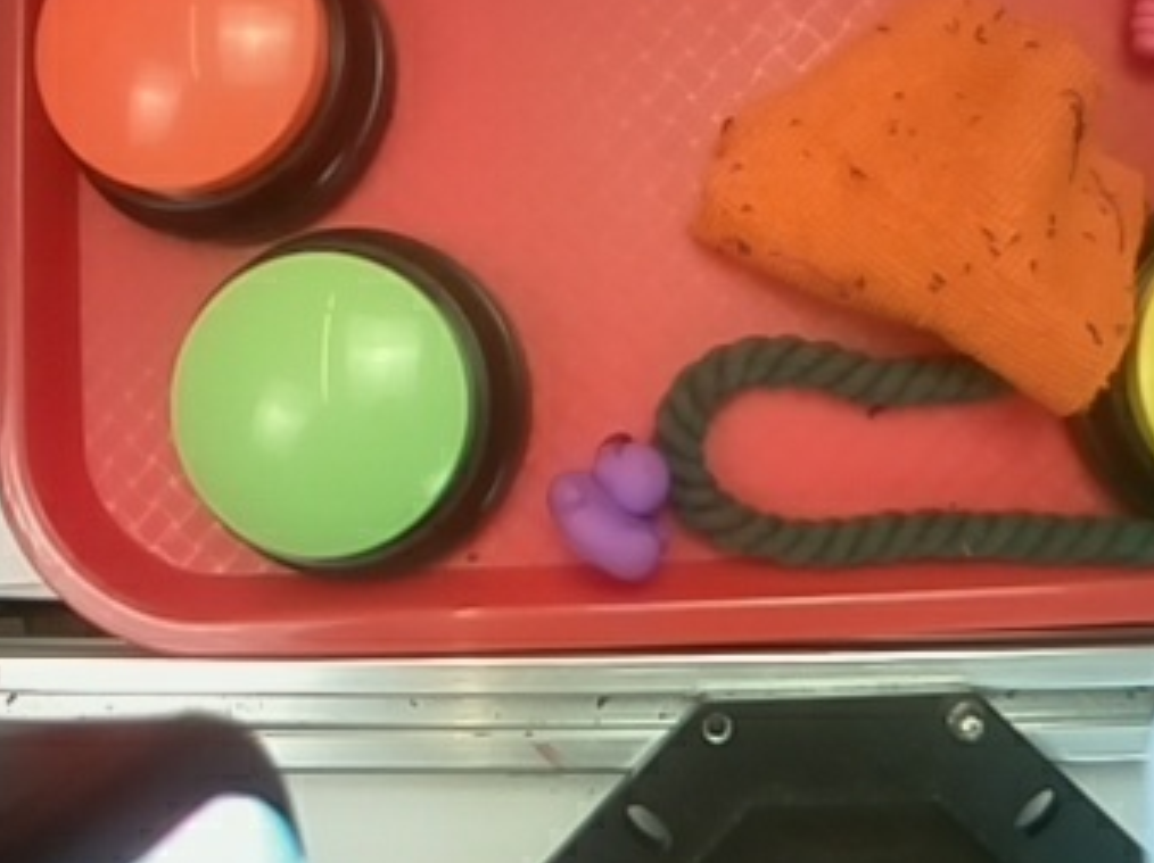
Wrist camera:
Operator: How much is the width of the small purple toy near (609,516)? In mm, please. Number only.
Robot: 28
